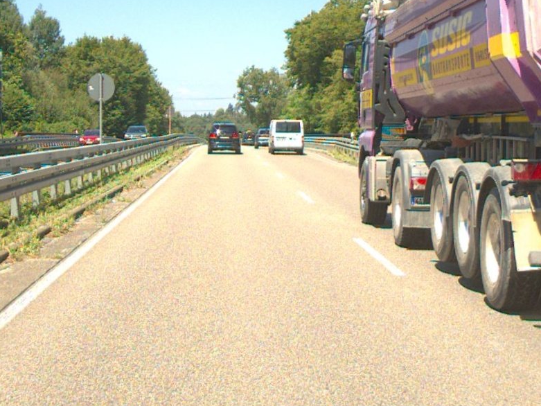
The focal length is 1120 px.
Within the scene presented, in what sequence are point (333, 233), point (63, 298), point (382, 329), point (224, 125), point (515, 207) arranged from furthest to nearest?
1. point (224, 125)
2. point (333, 233)
3. point (63, 298)
4. point (515, 207)
5. point (382, 329)

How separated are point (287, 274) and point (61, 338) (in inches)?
163

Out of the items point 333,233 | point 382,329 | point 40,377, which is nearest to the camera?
point 40,377

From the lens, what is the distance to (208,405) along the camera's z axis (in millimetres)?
6278

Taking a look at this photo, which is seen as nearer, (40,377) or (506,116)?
(40,377)

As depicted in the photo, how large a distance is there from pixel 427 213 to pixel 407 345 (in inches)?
221

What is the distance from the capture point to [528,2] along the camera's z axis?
28.3ft

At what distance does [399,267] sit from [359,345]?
474 cm

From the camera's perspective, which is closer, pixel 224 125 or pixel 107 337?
pixel 107 337

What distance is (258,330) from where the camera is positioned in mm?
8609

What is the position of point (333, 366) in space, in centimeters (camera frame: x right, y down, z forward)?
(40, 101, 736)

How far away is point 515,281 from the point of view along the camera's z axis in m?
9.20

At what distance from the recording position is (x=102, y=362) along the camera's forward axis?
24.2ft

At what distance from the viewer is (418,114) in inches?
669

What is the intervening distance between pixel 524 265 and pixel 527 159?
1.87 meters

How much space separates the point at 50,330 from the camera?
845 centimetres

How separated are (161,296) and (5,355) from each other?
2813 mm

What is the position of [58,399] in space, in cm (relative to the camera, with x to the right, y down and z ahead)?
(-120, 105, 636)

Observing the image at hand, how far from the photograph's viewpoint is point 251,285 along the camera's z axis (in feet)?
36.1

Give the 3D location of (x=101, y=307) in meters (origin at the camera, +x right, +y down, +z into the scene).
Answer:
(-1.43, 0.85, 9.52)

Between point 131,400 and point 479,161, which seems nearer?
point 131,400

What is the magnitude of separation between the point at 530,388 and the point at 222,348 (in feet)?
6.96

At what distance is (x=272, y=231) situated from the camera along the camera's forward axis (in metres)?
16.8
